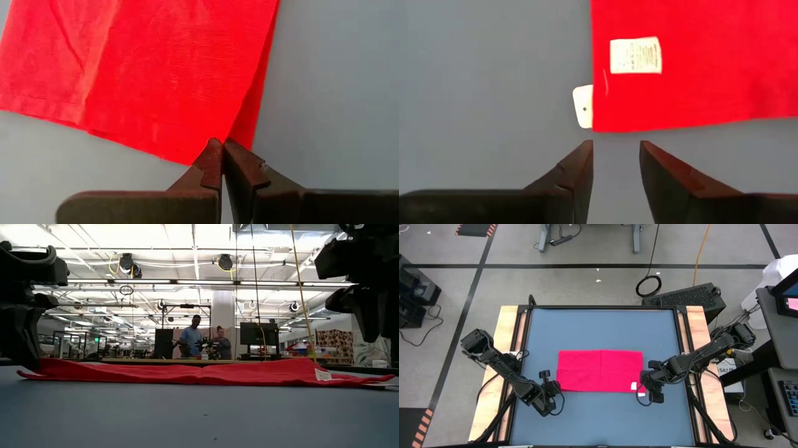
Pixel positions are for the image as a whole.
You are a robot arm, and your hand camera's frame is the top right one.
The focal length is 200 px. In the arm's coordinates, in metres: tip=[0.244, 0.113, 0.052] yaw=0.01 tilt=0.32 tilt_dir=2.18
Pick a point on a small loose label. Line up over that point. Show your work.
Small loose label: pixel (583, 108)
Going straight down, the gripper lands at: (626, 129)
Error right in the picture ≈ -0.036 m
Error up in the picture ≈ 0.017 m
Picture right, in the arm's axes = (cos(yaw), sin(yaw)) = (cos(0.01), sin(0.01)) = (1.000, 0.010)
Picture up, in the arm's axes = (-sin(yaw), cos(yaw)) = (-0.010, 1.000)
Move = error right × picture right + error up × picture up = -0.036 × (1.000, 0.010) + 0.017 × (-0.010, 1.000) = (-0.036, 0.017) m
New position = tip + move = (0.244, 0.113) + (-0.036, 0.017) = (0.208, 0.130) m
Distance to move = √((-0.036)² + 0.017²) = 0.040 m
Lined up before the move (within 0.02 m)? 0.040 ≥ 0.02, so no
